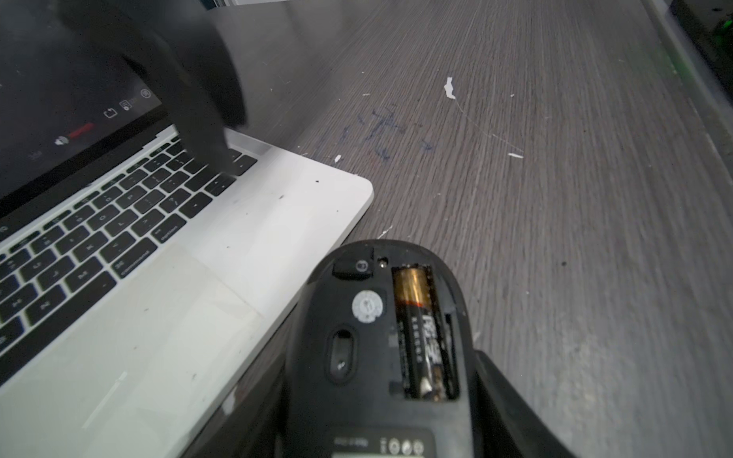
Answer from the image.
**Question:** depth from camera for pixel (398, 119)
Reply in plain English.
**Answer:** That's 7.8 inches.

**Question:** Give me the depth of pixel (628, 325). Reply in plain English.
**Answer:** Maybe 3.9 inches.

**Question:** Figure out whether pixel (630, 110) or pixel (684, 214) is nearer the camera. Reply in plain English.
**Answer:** I'd say pixel (684, 214).

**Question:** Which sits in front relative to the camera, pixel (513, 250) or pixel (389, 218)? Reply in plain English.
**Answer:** Should be pixel (513, 250).

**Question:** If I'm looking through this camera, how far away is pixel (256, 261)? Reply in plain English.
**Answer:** I'd estimate 5.4 inches.

